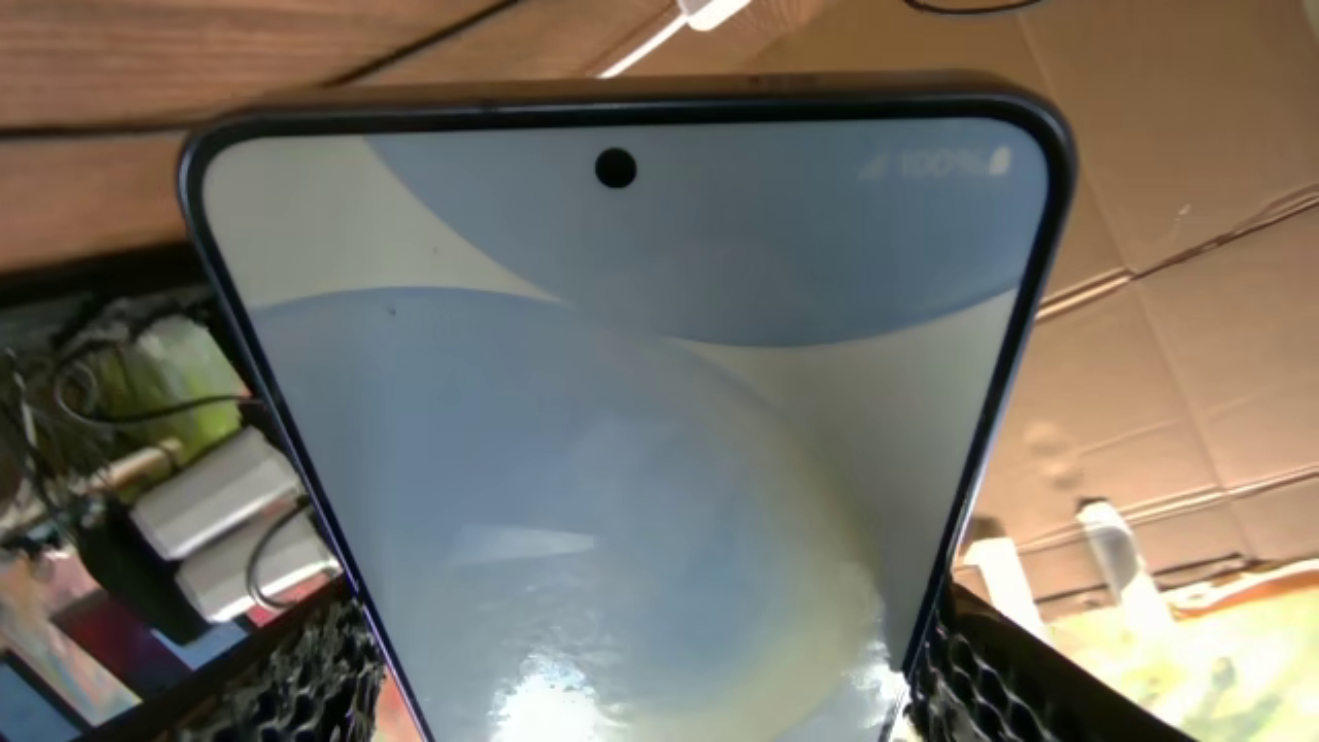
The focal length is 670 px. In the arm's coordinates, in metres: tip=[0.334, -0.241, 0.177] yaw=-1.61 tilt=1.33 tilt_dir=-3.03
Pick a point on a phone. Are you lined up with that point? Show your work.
Phone: at (633, 308)
Where the gripper would land if lowered straight down: (654, 609)
Offset right in the picture ≈ 0.021 m, ignoring height (the point only appears left of the landing spot because of the viewpoint)
Offset up in the picture ≈ 0.021 m
Picture right, in the arm's axes = (cos(yaw), sin(yaw)) = (cos(-1.61), sin(-1.61)) = (-0.039, -0.999)
Picture up, in the arm's axes = (-sin(yaw), cos(yaw)) = (0.999, -0.039)
Move = offset right * picture right + offset up * picture up = 0.021 * (-0.039, -0.999) + 0.021 * (0.999, -0.039) = (0.020, -0.022) m
Goal = tip + move = (0.334, -0.241) + (0.020, -0.022) = (0.354, -0.263) m
Length of the move = sqrt(0.020^2 + (-0.022)^2) = 0.030 m
Lined up (within 0.02 m)? 0.030 >= 0.02, so no
